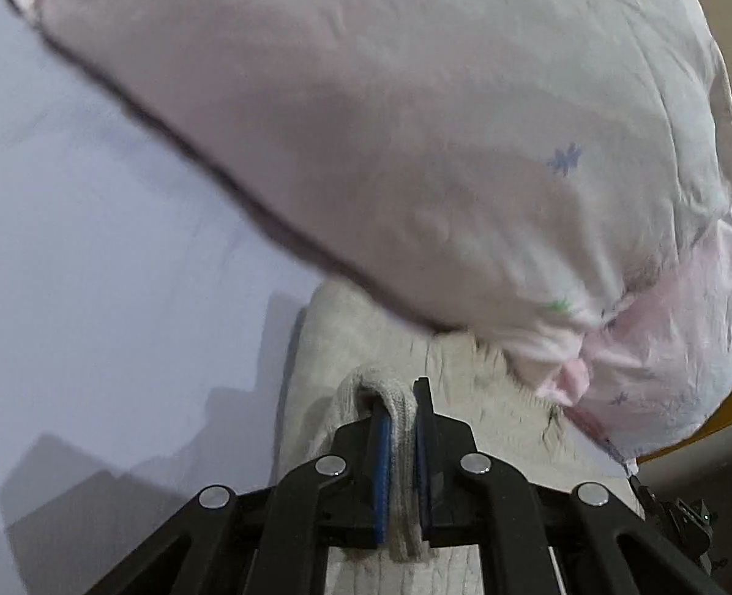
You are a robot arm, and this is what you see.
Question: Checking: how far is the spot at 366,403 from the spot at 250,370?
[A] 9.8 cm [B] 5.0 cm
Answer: [B] 5.0 cm

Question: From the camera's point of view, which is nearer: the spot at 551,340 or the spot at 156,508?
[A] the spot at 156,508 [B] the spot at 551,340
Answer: [A] the spot at 156,508

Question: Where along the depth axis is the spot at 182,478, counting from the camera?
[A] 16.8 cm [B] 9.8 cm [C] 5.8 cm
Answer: [B] 9.8 cm

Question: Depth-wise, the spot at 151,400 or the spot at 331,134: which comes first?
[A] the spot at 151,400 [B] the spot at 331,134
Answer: [A] the spot at 151,400

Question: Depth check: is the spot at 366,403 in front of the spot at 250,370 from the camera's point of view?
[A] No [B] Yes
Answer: [B] Yes

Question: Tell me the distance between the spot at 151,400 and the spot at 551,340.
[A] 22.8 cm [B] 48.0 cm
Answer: [A] 22.8 cm

